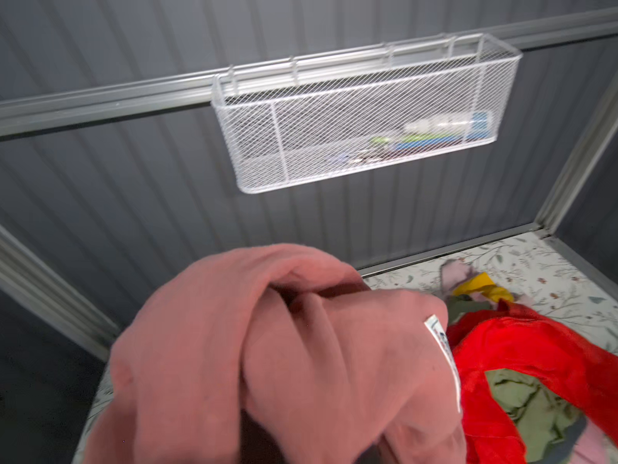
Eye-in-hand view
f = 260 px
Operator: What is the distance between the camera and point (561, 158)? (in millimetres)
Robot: Around 602 millimetres
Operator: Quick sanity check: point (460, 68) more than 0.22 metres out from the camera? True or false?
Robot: True
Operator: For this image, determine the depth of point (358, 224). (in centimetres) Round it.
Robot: Around 61 centimetres
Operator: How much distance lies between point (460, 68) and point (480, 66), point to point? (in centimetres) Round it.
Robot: Around 3 centimetres
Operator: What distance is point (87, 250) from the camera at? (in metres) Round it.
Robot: Around 0.51 metres
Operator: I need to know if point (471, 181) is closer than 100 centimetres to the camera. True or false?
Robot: True
